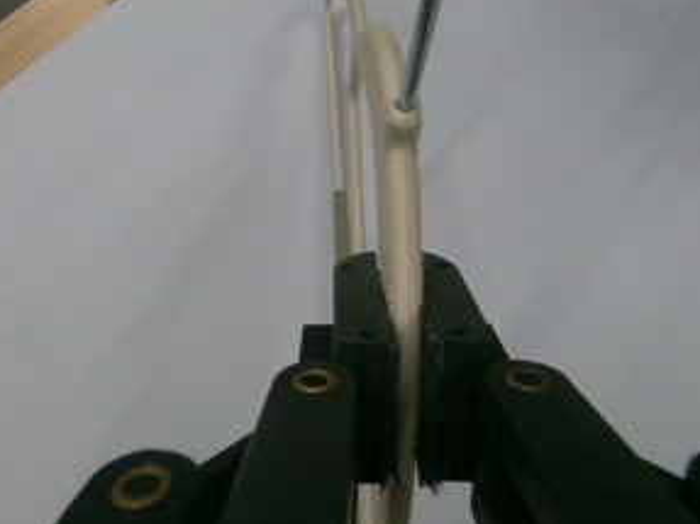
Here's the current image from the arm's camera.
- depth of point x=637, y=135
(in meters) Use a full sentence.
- Point x=637, y=135 is at a depth of 0.23 m.
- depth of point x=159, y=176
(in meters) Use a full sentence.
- Point x=159, y=176 is at a depth of 0.25 m.
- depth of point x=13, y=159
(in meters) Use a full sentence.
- Point x=13, y=159 is at a depth of 0.27 m.
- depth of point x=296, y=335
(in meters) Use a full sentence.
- Point x=296, y=335 is at a depth of 0.21 m.
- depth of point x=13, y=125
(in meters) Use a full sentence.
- Point x=13, y=125 is at a depth of 0.28 m.
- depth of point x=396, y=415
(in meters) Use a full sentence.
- Point x=396, y=415 is at a depth of 0.09 m.
